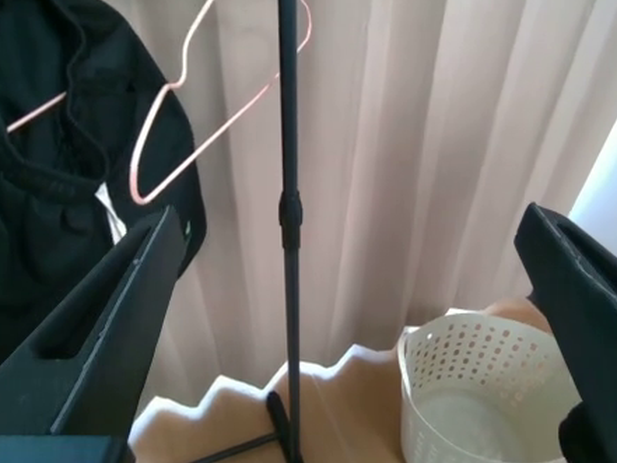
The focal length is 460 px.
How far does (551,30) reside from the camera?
0.91m

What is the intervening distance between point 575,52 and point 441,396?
0.92m

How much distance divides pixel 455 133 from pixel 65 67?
0.75m

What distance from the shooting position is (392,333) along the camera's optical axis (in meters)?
1.34

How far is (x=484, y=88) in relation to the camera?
93.2 cm

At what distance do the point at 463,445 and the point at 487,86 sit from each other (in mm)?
878

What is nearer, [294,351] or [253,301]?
[294,351]

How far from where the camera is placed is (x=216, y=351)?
1.21 meters

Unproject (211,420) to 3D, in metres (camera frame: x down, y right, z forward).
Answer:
(0.511, -0.261, 1.229)

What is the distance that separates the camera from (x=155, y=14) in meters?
0.67

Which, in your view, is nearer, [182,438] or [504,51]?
[504,51]

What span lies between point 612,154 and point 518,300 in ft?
1.92

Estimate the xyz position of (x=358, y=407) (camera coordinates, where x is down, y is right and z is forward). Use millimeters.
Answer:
(492, 140, 1263)

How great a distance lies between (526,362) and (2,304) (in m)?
1.11

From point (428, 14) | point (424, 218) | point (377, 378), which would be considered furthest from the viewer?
point (377, 378)

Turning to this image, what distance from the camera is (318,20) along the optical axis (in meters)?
0.73

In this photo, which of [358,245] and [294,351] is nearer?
[294,351]

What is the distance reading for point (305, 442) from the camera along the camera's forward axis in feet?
3.90

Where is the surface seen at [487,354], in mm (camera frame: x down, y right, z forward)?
(323, 469, 1178)

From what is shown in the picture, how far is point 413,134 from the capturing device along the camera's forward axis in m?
0.93

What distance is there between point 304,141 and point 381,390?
2.611ft

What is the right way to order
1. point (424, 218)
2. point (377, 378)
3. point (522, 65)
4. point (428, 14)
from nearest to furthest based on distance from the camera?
point (428, 14) → point (522, 65) → point (424, 218) → point (377, 378)

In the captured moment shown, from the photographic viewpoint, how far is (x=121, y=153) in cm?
55.5
